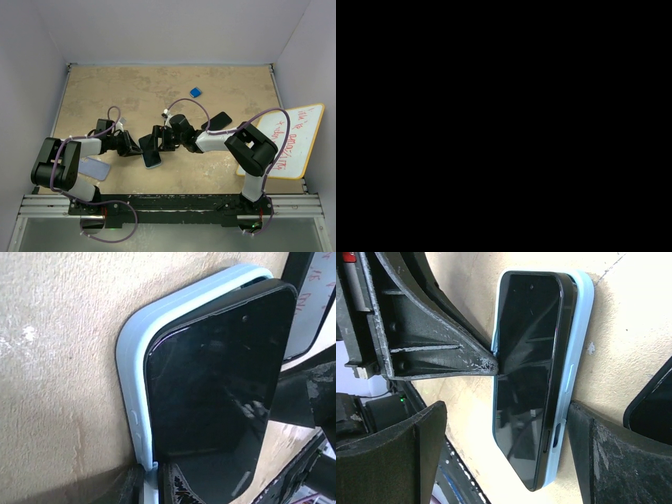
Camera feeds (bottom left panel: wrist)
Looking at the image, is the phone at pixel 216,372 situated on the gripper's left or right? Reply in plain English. Aligning the TCP with the phone at pixel 216,372 requires a shift to the right.
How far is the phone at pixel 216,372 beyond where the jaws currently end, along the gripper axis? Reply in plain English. The approach-axis offset between the TCP and the phone at pixel 216,372 is 1.5 centimeters.
